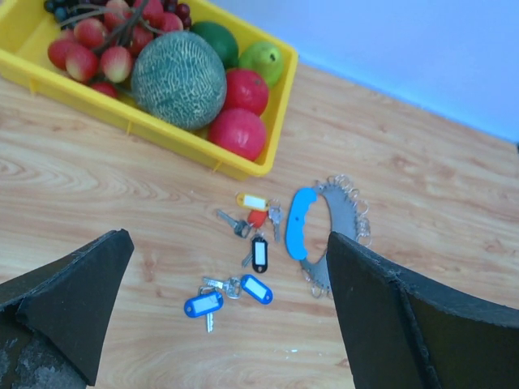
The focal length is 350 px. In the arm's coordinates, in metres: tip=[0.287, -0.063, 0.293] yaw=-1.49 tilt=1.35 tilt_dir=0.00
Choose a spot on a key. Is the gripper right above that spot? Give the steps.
Key: pixel (240, 224)
Spot straight below the gripper: (139, 314)
Error right in the image ≈ 0.120 m
Error up in the image ≈ 0.123 m
Image right, in the arm's axes = (cos(yaw), sin(yaw)) = (cos(-1.49), sin(-1.49)) = (0.081, -0.997)
Image up, in the arm's axes = (-sin(yaw), cos(yaw)) = (0.997, 0.081)
Move = error right × image right + error up × image up = 0.120 × (0.081, -0.997) + 0.123 × (0.997, 0.081) = (0.132, -0.110) m
Target = tip + move = (0.287, -0.063) + (0.132, -0.110) = (0.419, -0.173) m
Distance to move = √(0.132² + (-0.110)²) = 0.172 m
Lined up (within 0.02 m)? 0.172 ≥ 0.02, so no
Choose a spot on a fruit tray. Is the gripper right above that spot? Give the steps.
Fruit tray: pixel (15, 34)
Spot straight below the gripper: (139, 314)
Error right in the image ≈ -0.194 m
Error up in the image ≈ 0.318 m
Image right, in the arm's axes = (cos(yaw), sin(yaw)) = (cos(-1.49), sin(-1.49)) = (0.081, -0.997)
Image up, in the arm's axes = (-sin(yaw), cos(yaw)) = (0.997, 0.081)
Move = error right × image right + error up × image up = -0.194 × (0.081, -0.997) + 0.318 × (0.997, 0.081) = (0.301, 0.219) m
Target = tip + move = (0.287, -0.063) + (0.301, 0.219) = (0.588, 0.156) m
Distance to move = √(0.301² + 0.219²) = 0.372 m
Lined up (within 0.02 m)? 0.372 ≥ 0.02, so no
